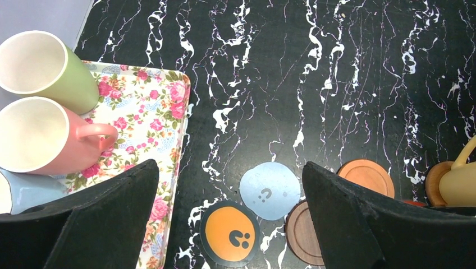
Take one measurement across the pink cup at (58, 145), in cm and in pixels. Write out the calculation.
Real span ≈ 8.3 cm
Edge pixels: (58, 103), (58, 174)
Apparent span = 174 - 103 = 71 px
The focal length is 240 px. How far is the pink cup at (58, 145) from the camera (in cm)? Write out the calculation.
Distance from the camera = focal length × real span / apparent span = 240 × 8.3 / 71 = 28.1 cm
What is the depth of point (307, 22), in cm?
43.2
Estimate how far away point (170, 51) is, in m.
0.40
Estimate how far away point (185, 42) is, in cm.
40.8
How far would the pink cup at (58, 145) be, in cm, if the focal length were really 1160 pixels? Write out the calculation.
Distance from the camera = focal length × real span / apparent span = 1160 × 8.3 / 71 = 135.6 cm
